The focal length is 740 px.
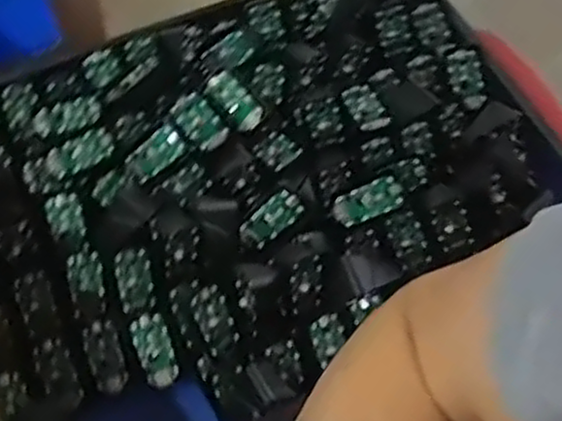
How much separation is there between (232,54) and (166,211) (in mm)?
184

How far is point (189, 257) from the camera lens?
69.3 cm

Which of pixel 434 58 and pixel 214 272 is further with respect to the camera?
pixel 434 58

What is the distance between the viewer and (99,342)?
2.222 ft

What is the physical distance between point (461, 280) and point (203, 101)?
1.361 ft

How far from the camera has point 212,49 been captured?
29.92 inches

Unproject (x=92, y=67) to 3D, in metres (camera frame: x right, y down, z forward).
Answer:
(-0.193, -0.147, 0.749)

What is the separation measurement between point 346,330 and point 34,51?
62.9 centimetres

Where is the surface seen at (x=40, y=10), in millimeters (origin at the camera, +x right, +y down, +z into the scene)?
(-327, -272, 990)

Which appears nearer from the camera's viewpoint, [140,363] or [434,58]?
[140,363]

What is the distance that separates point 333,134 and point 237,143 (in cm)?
9.9

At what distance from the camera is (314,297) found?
66.1 cm

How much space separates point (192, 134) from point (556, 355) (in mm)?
500

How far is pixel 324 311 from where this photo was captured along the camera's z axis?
0.66 metres

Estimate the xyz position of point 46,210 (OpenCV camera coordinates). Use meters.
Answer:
(-0.226, -0.001, 0.706)

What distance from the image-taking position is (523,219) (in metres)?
0.72

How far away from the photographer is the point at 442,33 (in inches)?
31.87

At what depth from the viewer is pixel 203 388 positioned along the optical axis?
0.66 m

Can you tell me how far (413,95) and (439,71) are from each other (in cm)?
4.3

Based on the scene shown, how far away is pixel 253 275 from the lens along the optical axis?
0.65 meters
